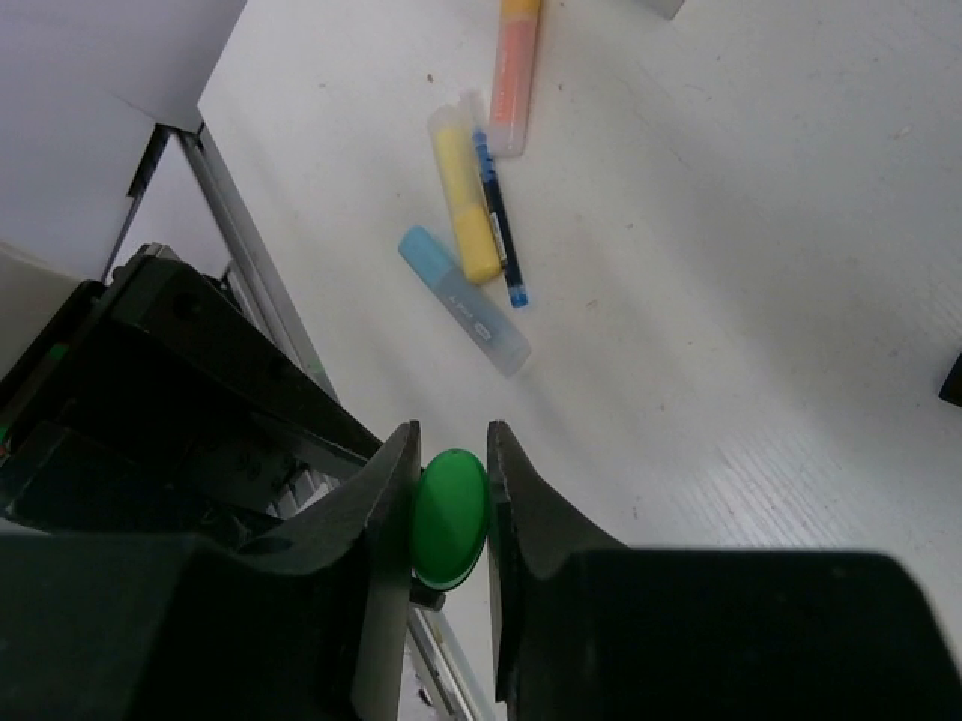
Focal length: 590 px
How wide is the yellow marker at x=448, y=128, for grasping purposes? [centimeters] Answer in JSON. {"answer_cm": 2.3}
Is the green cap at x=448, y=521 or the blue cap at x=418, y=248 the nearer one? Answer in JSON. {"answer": "green cap"}
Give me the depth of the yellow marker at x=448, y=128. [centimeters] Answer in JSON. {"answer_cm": 36.7}
